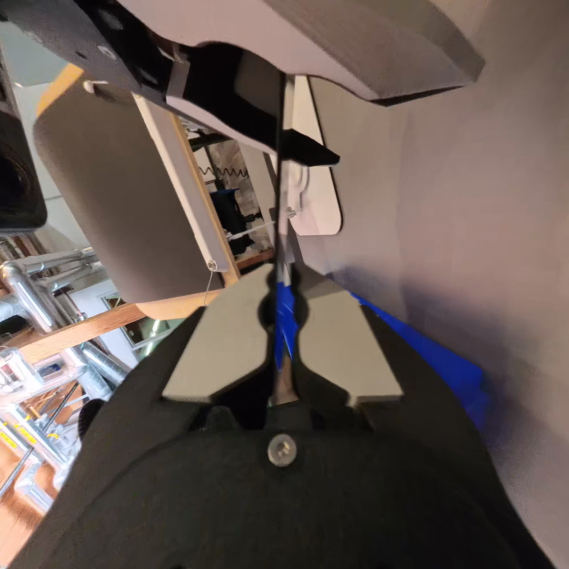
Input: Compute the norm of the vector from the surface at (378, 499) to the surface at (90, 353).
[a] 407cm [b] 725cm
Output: [a] 407cm
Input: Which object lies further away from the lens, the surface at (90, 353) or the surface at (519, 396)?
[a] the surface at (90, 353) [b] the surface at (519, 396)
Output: [a] the surface at (90, 353)
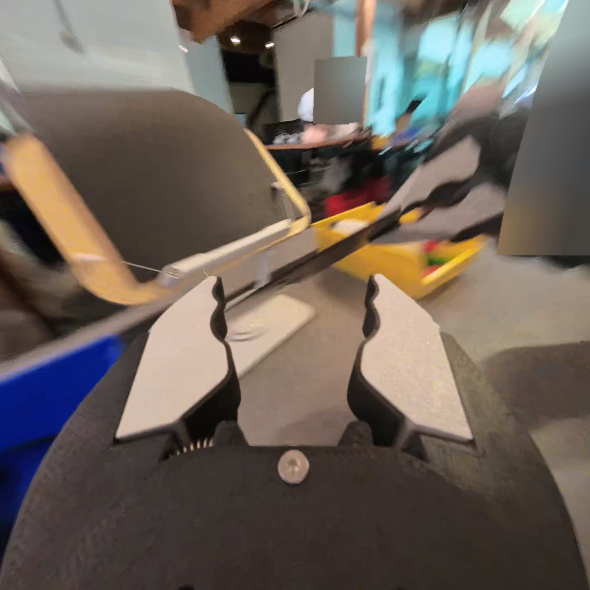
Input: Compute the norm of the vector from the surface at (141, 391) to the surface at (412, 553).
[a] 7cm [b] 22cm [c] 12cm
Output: [a] 7cm
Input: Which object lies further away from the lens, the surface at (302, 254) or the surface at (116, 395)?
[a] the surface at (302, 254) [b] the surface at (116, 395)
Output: [a] the surface at (302, 254)
